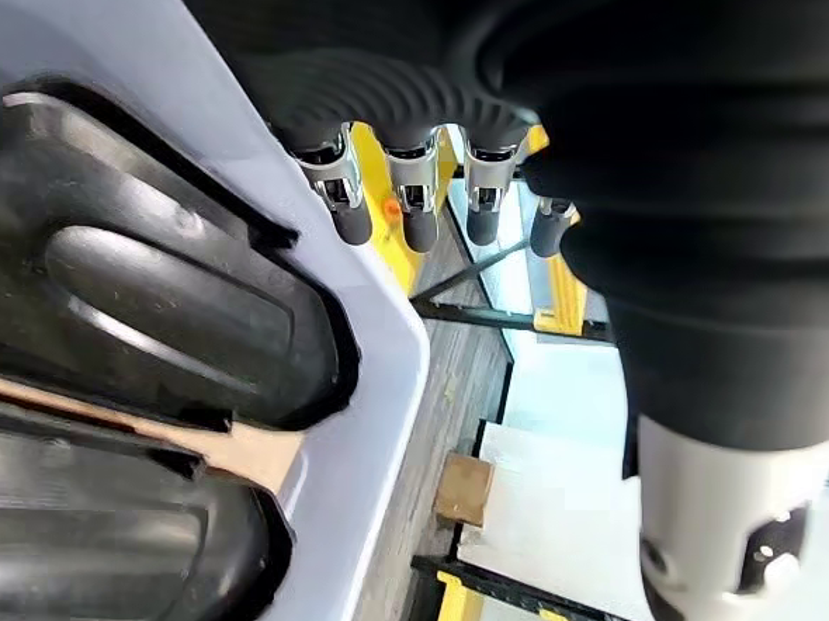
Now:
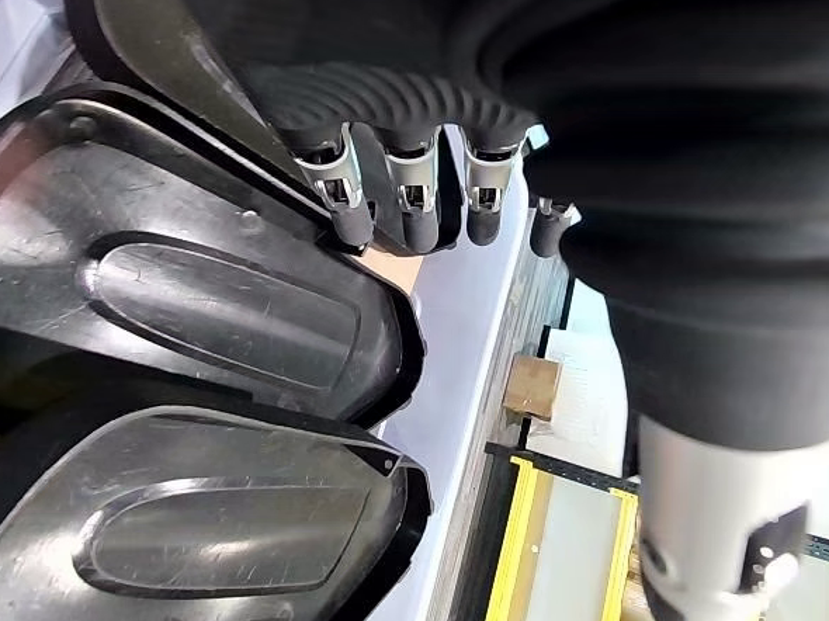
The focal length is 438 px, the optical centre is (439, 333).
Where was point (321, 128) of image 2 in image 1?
on the gripper
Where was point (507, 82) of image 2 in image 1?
on the gripper
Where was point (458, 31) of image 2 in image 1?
on the gripper
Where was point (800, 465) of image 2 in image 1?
on the gripper
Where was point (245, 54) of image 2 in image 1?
on the gripper
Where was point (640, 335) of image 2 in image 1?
on the gripper
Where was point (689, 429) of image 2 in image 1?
on the gripper
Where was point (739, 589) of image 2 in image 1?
on the gripper
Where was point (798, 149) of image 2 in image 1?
on the gripper
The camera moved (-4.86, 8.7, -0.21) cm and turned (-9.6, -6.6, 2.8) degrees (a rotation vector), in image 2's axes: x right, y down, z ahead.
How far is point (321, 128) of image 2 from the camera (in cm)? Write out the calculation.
In image 1: it moves with the camera, so can't triangulate
Depth by eye ≈ 9.9 cm
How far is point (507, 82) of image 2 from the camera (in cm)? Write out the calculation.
In image 1: it moves with the camera, so can't triangulate
Depth by eye ≈ 6.0 cm
